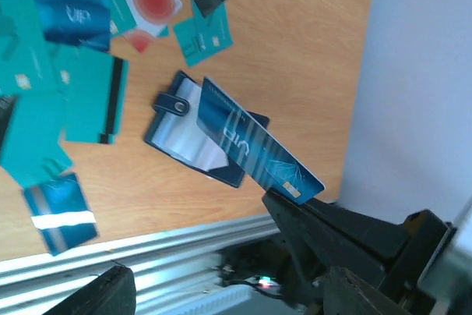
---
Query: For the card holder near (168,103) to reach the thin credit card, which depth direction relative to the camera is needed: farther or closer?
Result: closer
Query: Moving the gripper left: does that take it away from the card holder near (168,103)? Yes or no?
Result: no
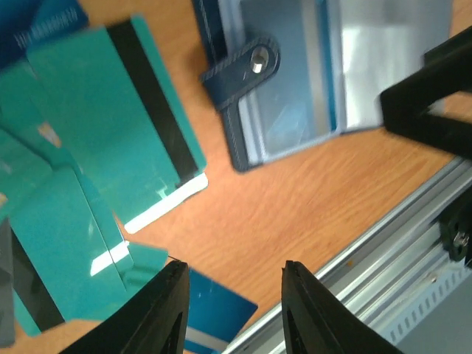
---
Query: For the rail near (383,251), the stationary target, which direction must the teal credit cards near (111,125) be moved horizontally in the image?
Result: right
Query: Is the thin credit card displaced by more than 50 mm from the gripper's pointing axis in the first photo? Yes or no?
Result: no
